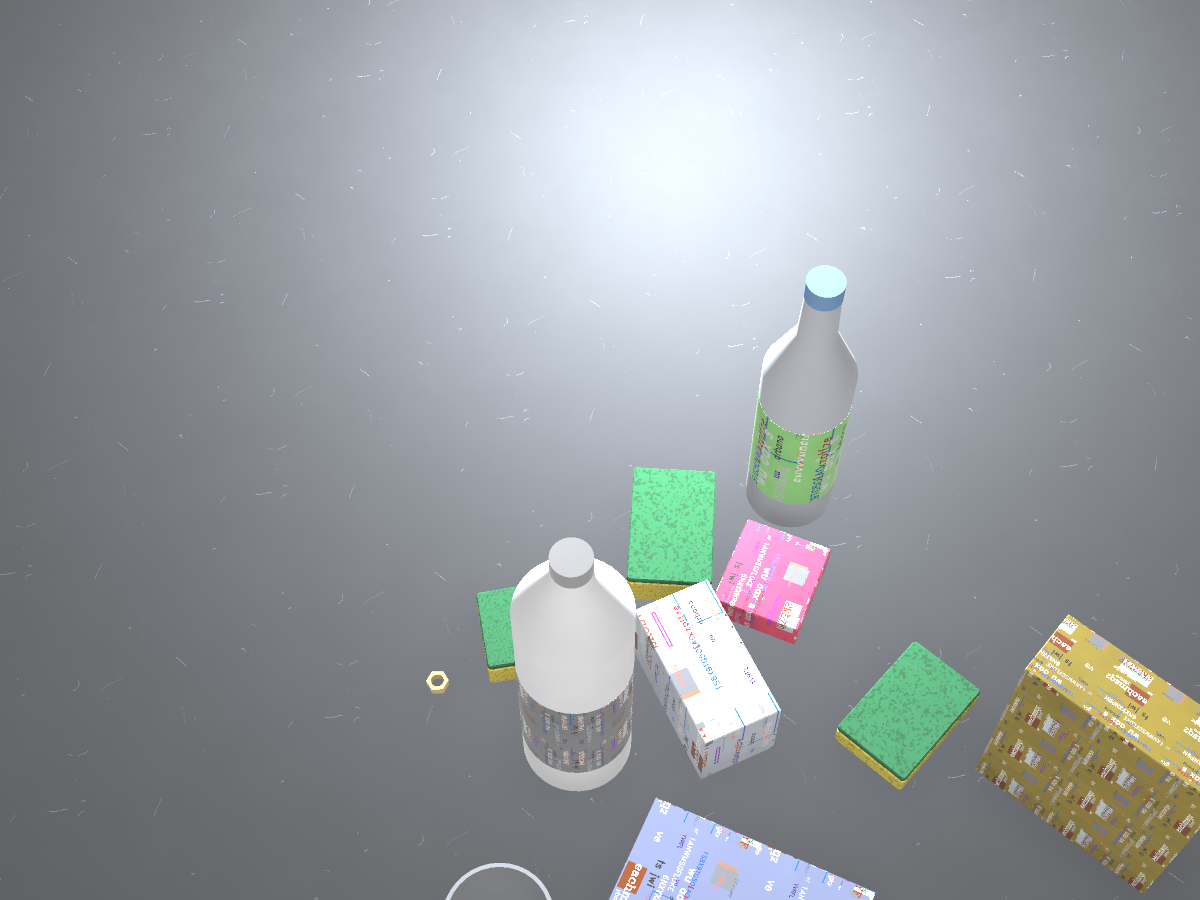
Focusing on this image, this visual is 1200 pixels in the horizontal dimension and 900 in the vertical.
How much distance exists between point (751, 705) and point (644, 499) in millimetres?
224

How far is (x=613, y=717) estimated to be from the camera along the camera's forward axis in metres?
1.268

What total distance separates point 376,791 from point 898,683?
0.430 metres

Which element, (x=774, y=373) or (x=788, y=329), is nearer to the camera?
(x=774, y=373)

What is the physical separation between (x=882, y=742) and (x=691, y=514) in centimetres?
25.0

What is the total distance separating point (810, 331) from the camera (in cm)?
129.1

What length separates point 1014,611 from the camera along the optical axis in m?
1.452

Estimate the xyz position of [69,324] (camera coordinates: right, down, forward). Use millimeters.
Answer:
(-500, -118, 1613)

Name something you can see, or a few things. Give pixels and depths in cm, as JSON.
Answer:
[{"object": "bottle", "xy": [803, 409], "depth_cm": 133.8}]

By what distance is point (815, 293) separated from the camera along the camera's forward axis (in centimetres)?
125.4

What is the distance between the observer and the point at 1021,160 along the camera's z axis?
171.9 cm

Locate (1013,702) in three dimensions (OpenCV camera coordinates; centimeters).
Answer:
(30.4, 18.6, 125.8)

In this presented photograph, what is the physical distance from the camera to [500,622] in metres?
1.411

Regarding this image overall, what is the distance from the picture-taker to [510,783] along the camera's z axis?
1.371m

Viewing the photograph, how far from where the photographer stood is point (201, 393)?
157.1 cm

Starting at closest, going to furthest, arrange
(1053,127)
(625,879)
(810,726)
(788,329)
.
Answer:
(625,879) → (810,726) → (788,329) → (1053,127)

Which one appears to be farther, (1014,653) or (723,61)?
(723,61)

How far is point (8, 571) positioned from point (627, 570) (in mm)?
534
